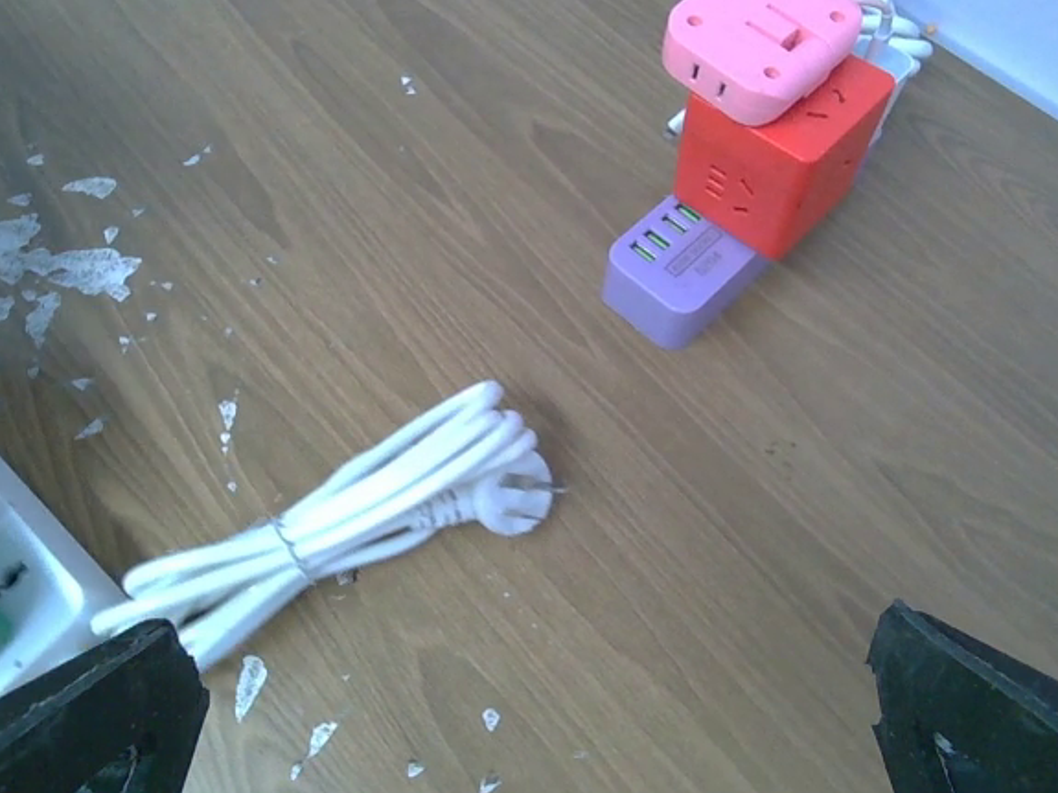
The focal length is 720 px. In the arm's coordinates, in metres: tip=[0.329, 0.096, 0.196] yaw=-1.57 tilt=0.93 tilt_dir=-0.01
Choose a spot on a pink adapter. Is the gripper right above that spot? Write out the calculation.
Pink adapter: pixel (757, 35)
Going straight down, the gripper lands at: (527, 733)
Error right in the image: about 0.083 m
Error up in the image: about 0.226 m
Image right, in the arm's axes = (cos(yaw), sin(yaw)) = (cos(-1.57), sin(-1.57)) = (0.001, -1.000)
Image up, in the arm's axes = (-sin(yaw), cos(yaw)) = (1.000, 0.001)
Move = error right * image right + error up * image up = 0.083 * (0.001, -1.000) + 0.226 * (1.000, 0.001) = (0.226, -0.083) m
Goal = tip + move = (0.329, 0.096) + (0.226, -0.083) = (0.555, 0.013) m
Distance to move = sqrt(0.226^2 + (-0.083)^2) = 0.241 m
Lined up (within 0.02 m)? 0.241 >= 0.02, so no
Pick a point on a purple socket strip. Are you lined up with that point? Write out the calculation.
Purple socket strip: pixel (679, 269)
Going straight down, the gripper lands at: (527, 733)
Error right in the image: about 0.066 m
Error up in the image: about 0.182 m
Image right, in the arm's axes = (cos(yaw), sin(yaw)) = (cos(-1.57), sin(-1.57)) = (0.001, -1.000)
Image up, in the arm's axes = (-sin(yaw), cos(yaw)) = (1.000, 0.001)
Move = error right * image right + error up * image up = 0.066 * (0.001, -1.000) + 0.182 * (1.000, 0.001) = (0.182, -0.066) m
Goal = tip + move = (0.329, 0.096) + (0.182, -0.066) = (0.511, 0.030) m
Distance to move = sqrt(0.182^2 + (-0.066)^2) = 0.194 m
Lined up (within 0.02 m)? 0.194 >= 0.02, so no
